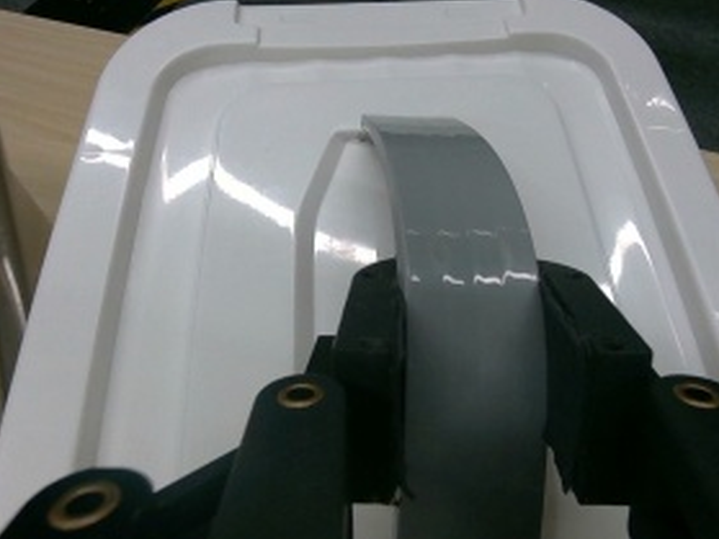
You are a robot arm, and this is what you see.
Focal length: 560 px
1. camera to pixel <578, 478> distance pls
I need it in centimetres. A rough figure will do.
8 centimetres.
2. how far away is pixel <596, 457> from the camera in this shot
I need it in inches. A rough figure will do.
3 inches.
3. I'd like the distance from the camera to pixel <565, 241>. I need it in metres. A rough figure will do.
0.18 metres.
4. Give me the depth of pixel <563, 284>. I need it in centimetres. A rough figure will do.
9 centimetres.
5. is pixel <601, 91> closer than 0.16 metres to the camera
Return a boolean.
False
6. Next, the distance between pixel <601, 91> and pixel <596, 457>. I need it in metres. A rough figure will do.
0.17 metres.
